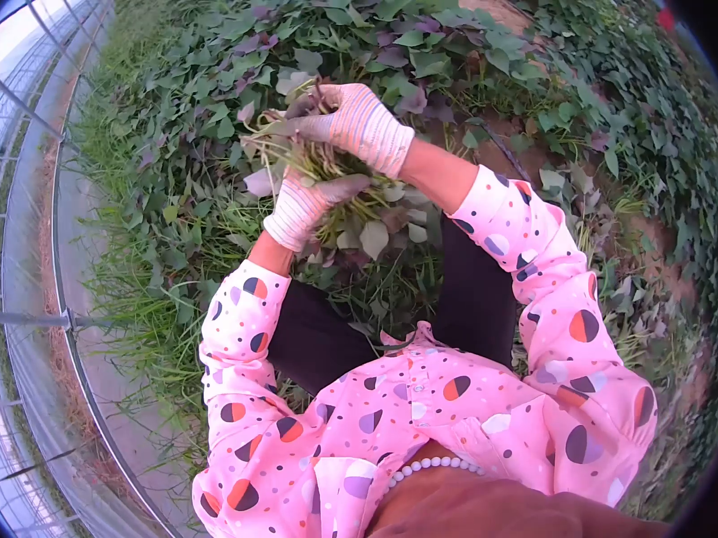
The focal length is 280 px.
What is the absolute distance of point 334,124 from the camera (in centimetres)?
23.3

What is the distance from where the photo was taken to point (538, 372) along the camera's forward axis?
0.663 feet

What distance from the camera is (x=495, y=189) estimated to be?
25.1 centimetres

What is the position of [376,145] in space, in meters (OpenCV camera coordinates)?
(0.018, -0.116, 0.241)

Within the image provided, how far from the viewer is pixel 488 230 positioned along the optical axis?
27.1 centimetres

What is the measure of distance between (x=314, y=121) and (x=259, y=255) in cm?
17.1

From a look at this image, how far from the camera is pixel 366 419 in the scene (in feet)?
0.842

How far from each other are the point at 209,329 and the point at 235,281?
0.255 feet

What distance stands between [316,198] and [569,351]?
11.76 inches

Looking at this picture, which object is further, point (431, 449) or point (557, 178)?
point (557, 178)

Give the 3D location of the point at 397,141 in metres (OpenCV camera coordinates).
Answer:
(0.038, -0.120, 0.240)

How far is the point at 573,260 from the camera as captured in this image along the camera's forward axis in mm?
231

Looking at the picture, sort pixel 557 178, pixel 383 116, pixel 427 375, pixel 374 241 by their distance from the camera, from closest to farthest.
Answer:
pixel 383 116, pixel 427 375, pixel 374 241, pixel 557 178

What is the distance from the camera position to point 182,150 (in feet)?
2.244

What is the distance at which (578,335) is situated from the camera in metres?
0.183

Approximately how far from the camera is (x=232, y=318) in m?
0.318

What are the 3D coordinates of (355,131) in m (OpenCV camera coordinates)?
(-0.002, -0.128, 0.236)

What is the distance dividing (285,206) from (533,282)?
0.295 metres

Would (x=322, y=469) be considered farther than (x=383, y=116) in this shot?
No

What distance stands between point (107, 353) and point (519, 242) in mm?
964

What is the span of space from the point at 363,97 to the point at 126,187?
917 mm

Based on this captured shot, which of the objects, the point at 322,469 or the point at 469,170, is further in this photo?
the point at 469,170

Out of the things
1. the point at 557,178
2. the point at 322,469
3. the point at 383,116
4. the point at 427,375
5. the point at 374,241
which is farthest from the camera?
the point at 557,178
